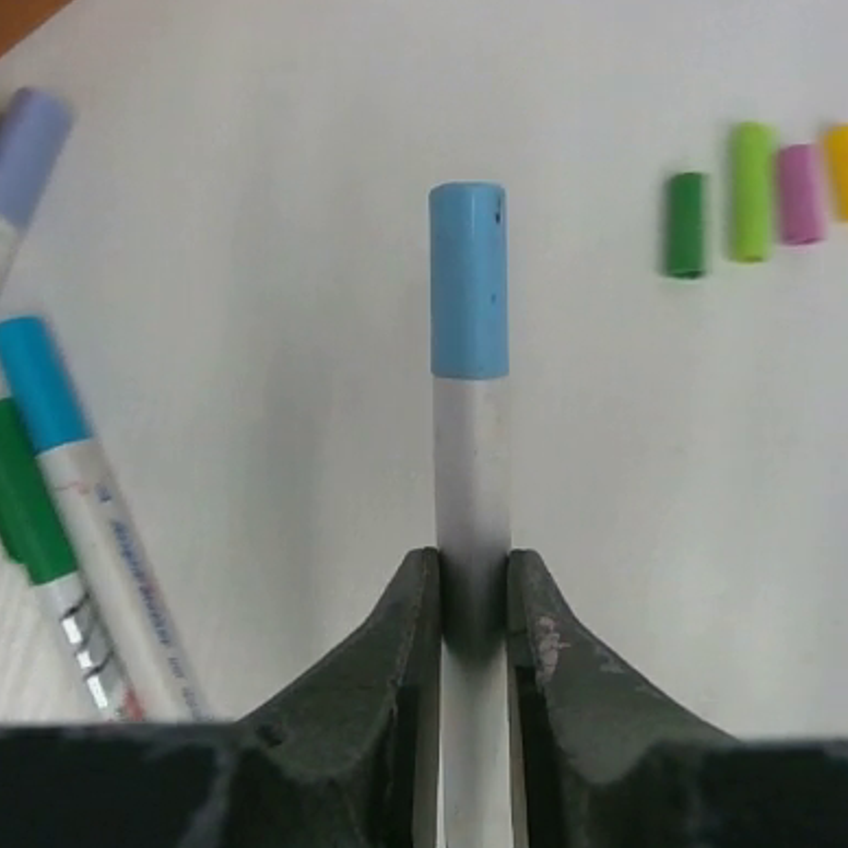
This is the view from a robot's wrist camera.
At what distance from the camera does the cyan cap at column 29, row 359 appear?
approx. 19.0 cm
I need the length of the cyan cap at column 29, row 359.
approx. 2.9 cm
